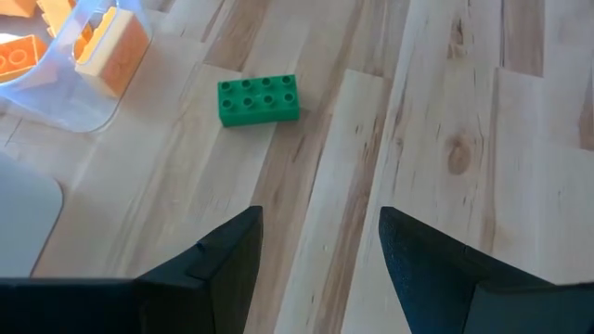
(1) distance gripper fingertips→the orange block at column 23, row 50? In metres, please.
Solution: 0.294 metres
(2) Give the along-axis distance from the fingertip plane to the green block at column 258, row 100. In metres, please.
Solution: 0.147 metres
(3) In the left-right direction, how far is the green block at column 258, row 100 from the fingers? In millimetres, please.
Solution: left: 43 millimetres
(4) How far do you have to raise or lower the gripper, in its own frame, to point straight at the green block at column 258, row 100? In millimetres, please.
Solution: up: 25 millimetres
